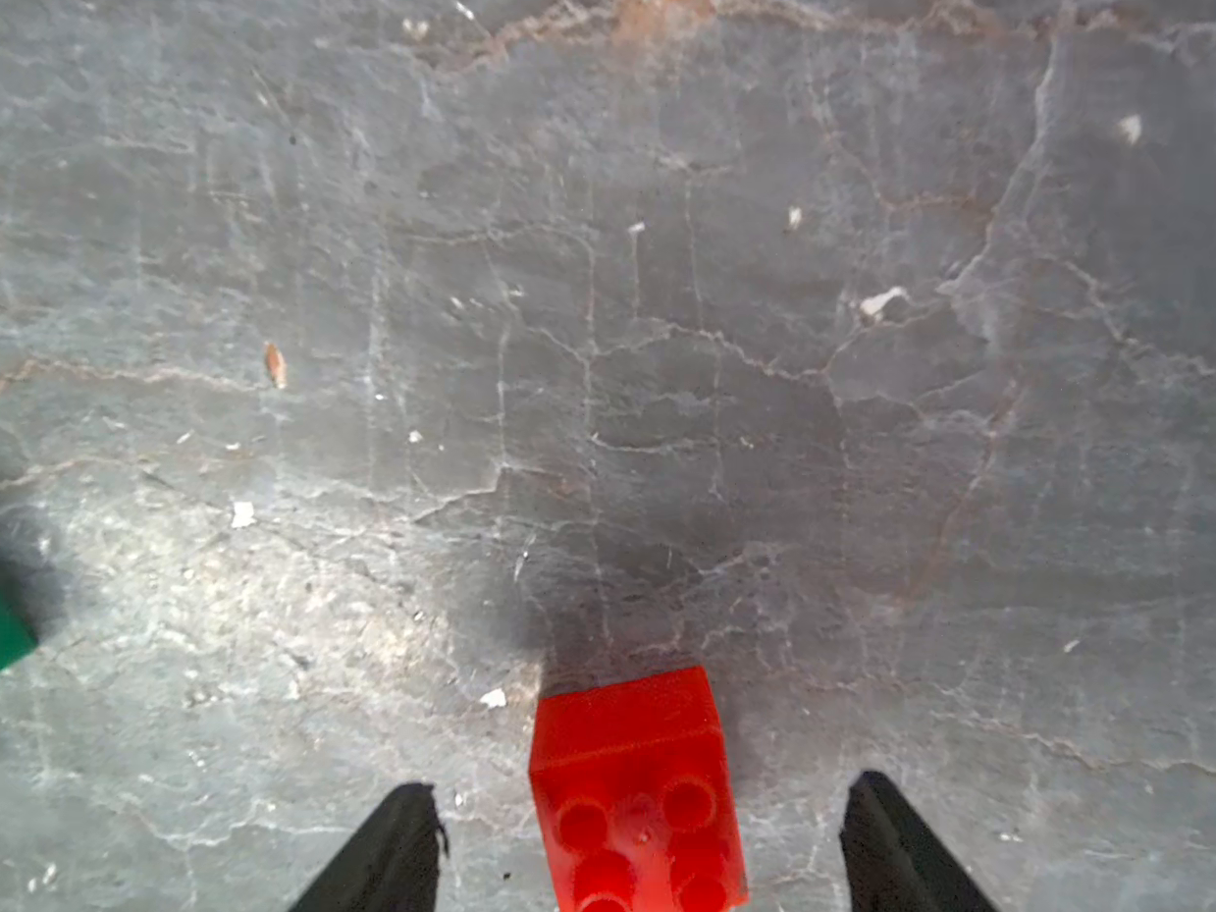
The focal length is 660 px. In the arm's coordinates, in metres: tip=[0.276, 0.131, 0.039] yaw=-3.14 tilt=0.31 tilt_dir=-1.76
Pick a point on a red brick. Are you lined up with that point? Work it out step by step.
Red brick: pixel (629, 758)
Going straight down, the gripper lands at: (636, 818)
Offset right in the picture: about -0.001 m
Offset up in the picture: about 0.008 m
Picture right, in the arm's axes = (cos(yaw), sin(yaw)) = (cos(-3.14), sin(-3.14)) = (-1.000, -0.002)
Picture up, in the arm's axes = (-sin(yaw), cos(yaw)) = (0.002, -1.000)
Move = offset right * picture right + offset up * picture up = -0.001 * (-1.000, -0.002) + 0.008 * (0.002, -1.000) = (0.001, -0.008) m
Target = tip + move = (0.276, 0.131) + (0.001, -0.008) = (0.277, 0.123) m
Distance to move = sqrt(0.001^2 + (-0.008)^2) = 0.008 m
Lined up (within 0.02 m)? 0.008 < 0.02, so yes
